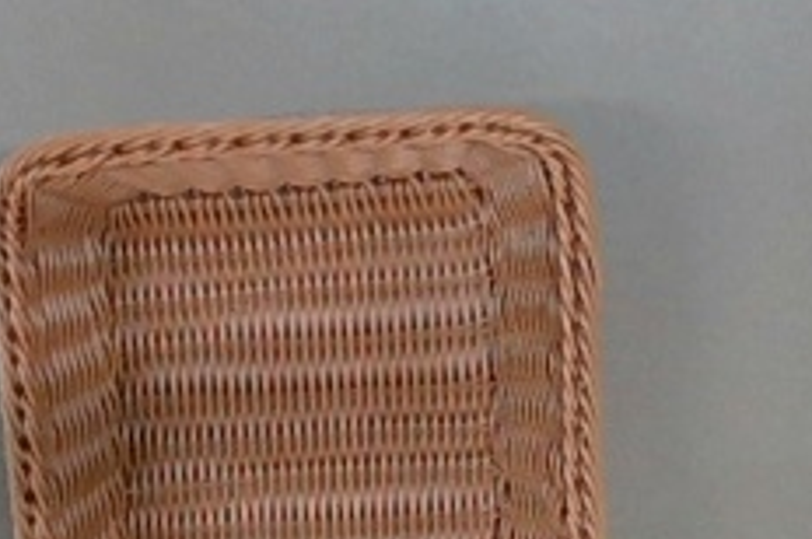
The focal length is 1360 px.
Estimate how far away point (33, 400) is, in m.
0.563
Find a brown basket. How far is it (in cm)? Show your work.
Position in the image: (299, 344)
Edge pixels: (17, 526), (598, 496)
Size in pixels = √((598 − 17)² + (526 − 496)²) = 582 px
Actual size ≈ 24.3 cm
Distance from the camera = focal length × actual size / size in pixels = 1360 × 24.3 / 582 = 56.8 cm
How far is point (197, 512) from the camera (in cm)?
62.1
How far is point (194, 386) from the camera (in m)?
0.613
